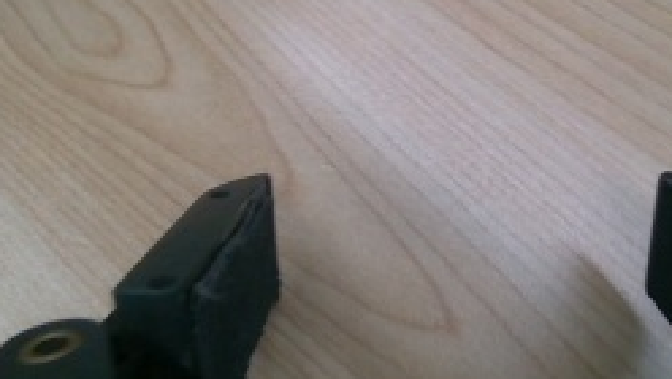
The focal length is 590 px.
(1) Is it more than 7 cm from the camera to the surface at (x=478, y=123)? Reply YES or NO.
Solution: YES.
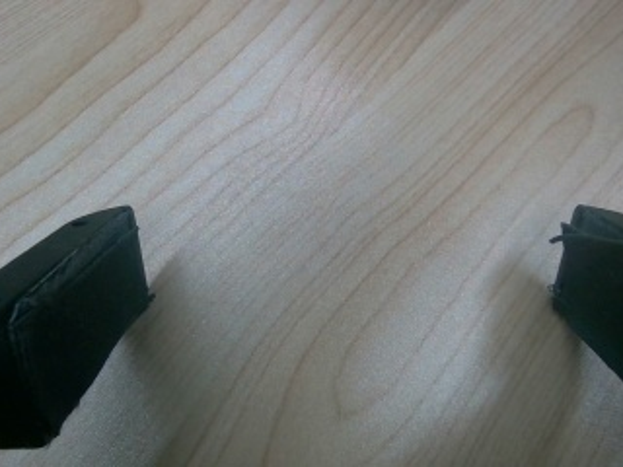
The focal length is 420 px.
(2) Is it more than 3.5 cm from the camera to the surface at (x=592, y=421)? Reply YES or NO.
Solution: YES.
